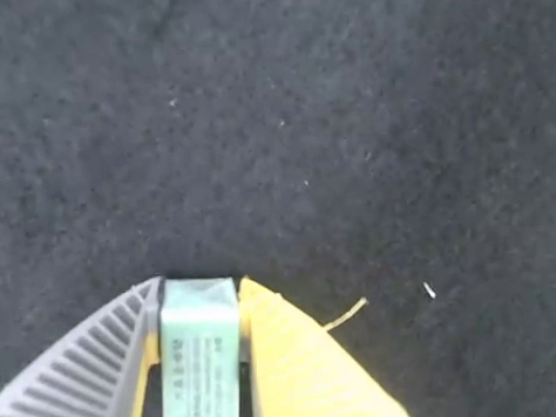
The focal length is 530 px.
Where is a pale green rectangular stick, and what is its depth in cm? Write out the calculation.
Position in the image: (198, 387)
Edge pixels: (161, 381), (239, 378)
Apparent size = √((239 - 161)² + (381 - 378)²) = 78 px
Real size ≈ 1.8 cm
Depth = focal length · real size / apparent size = 530 · 1.8 / 78 = 12.2 cm
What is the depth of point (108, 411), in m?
0.090
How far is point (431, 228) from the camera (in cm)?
15.8
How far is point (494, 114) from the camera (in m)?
0.154
